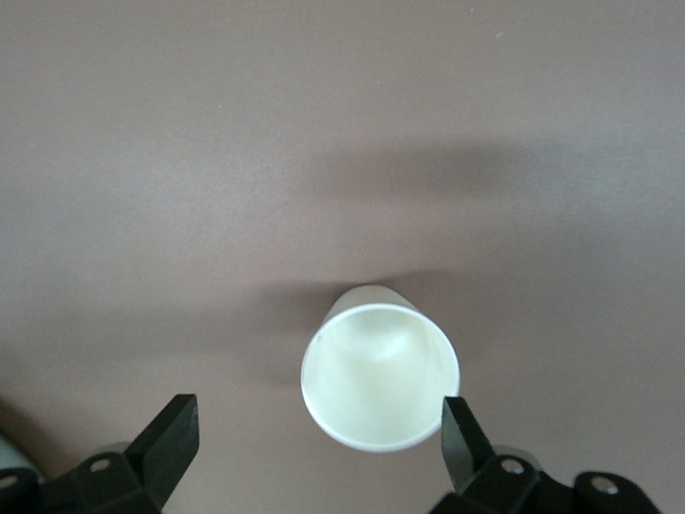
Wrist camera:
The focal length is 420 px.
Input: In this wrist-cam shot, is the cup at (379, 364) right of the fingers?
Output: yes
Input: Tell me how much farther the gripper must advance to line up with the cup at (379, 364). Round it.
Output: 10 cm
